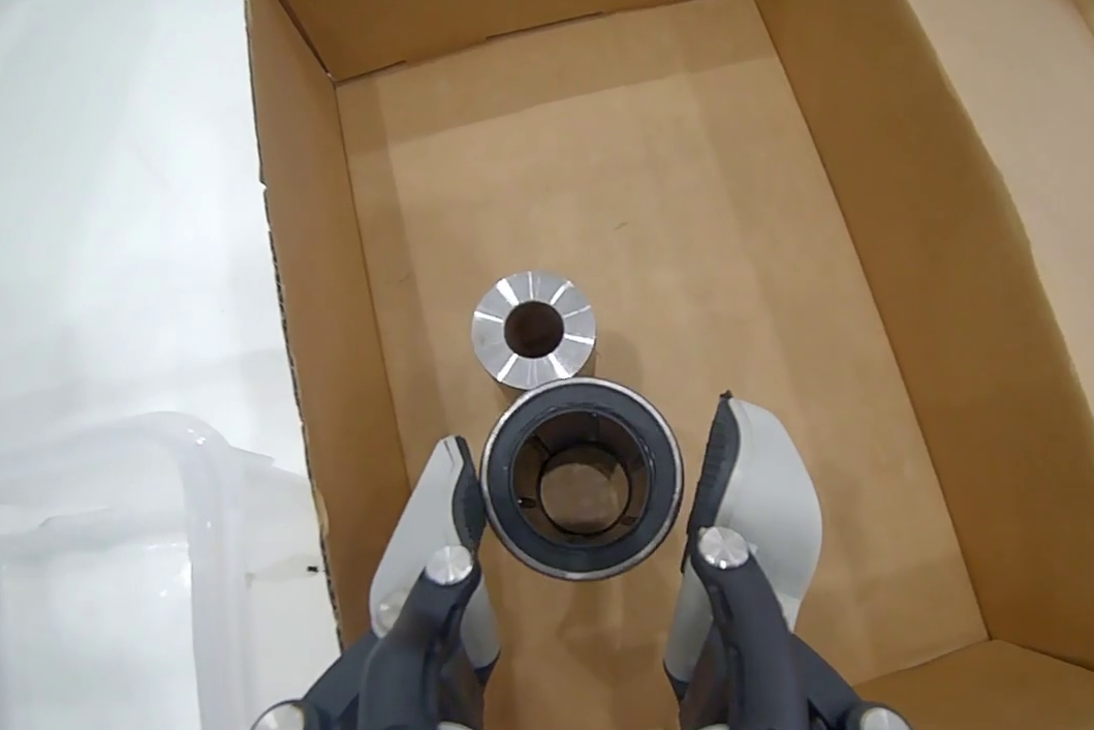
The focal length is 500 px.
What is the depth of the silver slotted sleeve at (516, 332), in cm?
14.9
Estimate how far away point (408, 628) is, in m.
0.076
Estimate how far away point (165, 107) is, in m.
0.223
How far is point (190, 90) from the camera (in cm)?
22.4
